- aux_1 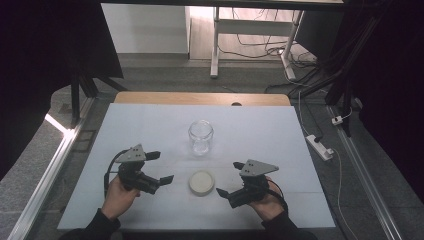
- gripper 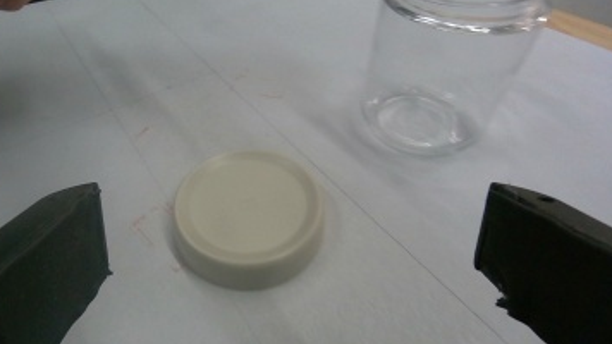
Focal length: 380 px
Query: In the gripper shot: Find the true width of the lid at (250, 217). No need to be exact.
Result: Approx. 8 cm
